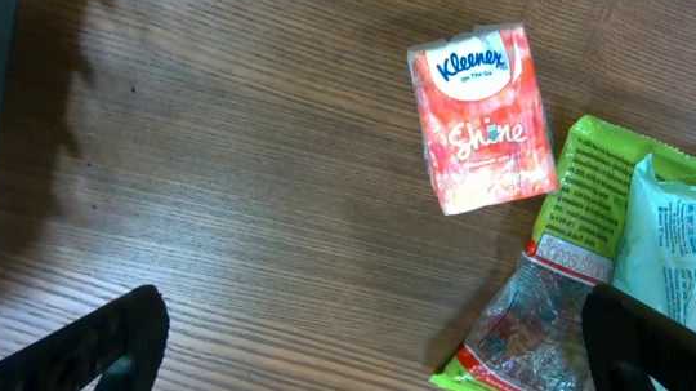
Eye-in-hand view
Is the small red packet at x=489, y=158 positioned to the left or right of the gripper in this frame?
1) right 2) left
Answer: 1) right
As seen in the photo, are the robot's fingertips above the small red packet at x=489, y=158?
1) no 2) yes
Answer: 1) no
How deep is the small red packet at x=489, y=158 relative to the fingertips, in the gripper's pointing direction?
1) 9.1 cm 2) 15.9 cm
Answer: 1) 9.1 cm
